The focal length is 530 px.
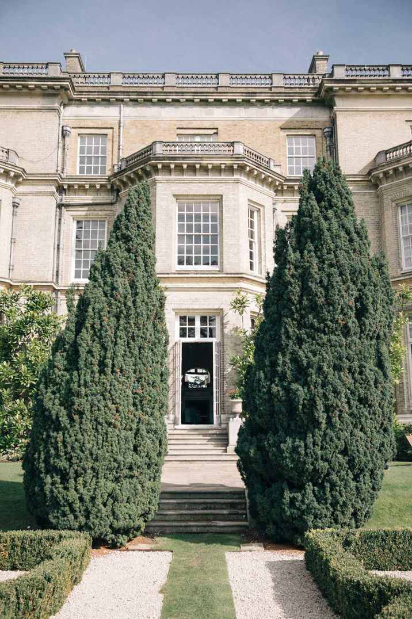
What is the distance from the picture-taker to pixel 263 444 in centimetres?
864

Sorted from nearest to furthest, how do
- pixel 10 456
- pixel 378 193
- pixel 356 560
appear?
pixel 356 560 → pixel 10 456 → pixel 378 193

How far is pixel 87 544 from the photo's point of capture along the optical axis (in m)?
7.54

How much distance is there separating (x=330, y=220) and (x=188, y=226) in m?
9.71

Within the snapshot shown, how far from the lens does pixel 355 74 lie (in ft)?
69.3

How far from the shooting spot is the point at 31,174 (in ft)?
65.3

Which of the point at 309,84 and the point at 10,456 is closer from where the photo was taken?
the point at 10,456

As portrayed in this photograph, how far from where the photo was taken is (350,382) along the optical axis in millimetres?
8484

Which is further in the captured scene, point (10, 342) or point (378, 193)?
point (378, 193)

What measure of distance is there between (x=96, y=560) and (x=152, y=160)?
13.7 metres

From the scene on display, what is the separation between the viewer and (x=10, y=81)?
794 inches

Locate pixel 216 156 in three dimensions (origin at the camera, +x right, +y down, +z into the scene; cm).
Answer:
(35, -531, 1823)

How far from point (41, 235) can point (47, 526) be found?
1315 centimetres

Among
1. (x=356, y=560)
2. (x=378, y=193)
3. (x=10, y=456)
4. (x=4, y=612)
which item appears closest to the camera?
(x=4, y=612)

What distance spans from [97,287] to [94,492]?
3.38 m

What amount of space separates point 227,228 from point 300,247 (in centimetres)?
897

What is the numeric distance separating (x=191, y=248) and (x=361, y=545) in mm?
12514

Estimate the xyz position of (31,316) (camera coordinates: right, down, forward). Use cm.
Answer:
(-559, 23, 1686)

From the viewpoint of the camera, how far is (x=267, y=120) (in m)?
21.2

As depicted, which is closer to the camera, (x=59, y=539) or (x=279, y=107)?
(x=59, y=539)

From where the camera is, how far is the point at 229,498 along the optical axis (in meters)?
9.95

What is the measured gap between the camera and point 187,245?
60.3 feet

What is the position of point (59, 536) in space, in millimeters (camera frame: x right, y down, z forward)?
(-2106, 3265, 7578)
